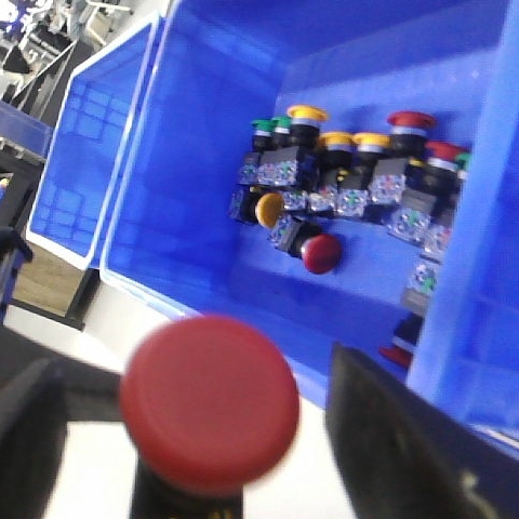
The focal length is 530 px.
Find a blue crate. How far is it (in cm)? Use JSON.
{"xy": [78, 188], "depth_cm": 98.0}
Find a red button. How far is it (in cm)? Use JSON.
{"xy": [211, 395], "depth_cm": 10.8}
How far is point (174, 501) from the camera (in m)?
0.13
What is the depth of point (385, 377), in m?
0.10
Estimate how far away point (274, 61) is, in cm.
64.0
